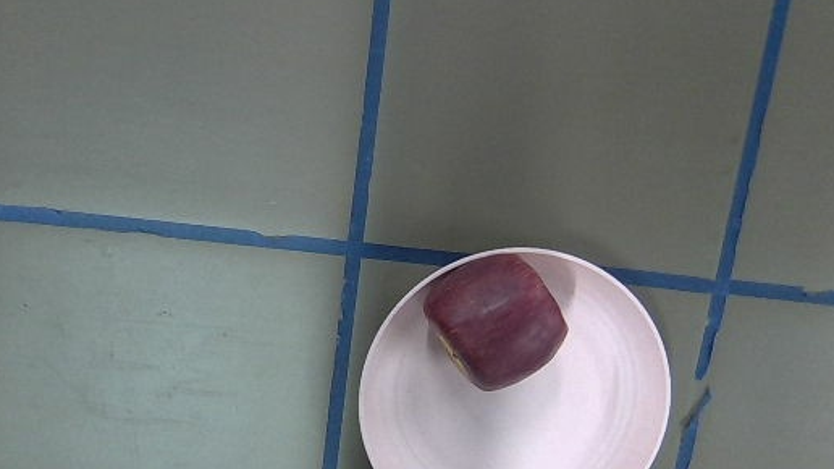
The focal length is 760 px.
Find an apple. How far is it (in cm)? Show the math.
Position in the image: (492, 309)
Endpoints: (463, 265), (531, 373)
Size in the image = sqrt((531 - 463)**2 + (373 - 265)**2) = 128 px
Physical size ~ 7.3 cm
Depth = focal length * physical size / size in the image = 760 * 7.3 / 128 = 43.3 cm
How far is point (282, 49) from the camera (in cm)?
45.8
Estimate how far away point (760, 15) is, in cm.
45.6
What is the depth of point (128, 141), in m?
0.469
